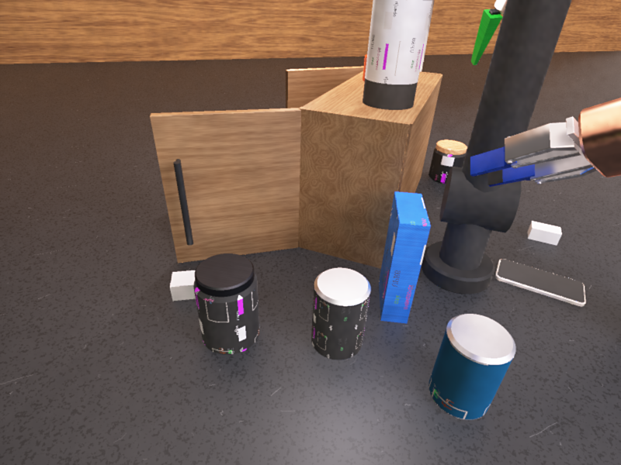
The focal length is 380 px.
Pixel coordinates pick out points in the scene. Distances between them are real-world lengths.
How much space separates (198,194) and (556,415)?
1.943ft

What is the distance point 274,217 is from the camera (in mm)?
695

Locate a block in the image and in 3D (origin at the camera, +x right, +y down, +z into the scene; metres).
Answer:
(544, 232), at (0.488, 0.001, 0.792)

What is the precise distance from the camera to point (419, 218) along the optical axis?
0.508 m

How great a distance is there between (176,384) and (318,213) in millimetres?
363

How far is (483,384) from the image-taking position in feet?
1.372

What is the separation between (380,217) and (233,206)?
10.07 inches

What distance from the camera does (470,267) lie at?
0.649 meters

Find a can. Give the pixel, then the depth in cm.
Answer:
(339, 313), 47.4 cm

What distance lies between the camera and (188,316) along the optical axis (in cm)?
58.5

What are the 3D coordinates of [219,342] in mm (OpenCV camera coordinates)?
(-122, 148, 508)

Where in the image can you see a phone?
(541, 282)

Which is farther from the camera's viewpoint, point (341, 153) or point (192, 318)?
point (341, 153)

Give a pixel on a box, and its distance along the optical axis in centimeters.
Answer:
[403,256], 52.2 centimeters

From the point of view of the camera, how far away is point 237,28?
8.458 ft

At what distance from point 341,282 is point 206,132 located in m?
0.308

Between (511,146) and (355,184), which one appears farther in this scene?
(355,184)

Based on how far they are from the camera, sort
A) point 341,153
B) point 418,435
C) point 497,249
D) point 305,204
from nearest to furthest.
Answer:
1. point 418,435
2. point 341,153
3. point 305,204
4. point 497,249

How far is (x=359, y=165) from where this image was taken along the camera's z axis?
619mm

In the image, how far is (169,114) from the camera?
21.95 inches

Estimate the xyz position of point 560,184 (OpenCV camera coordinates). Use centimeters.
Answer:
(69.5, -13.3, 105.5)
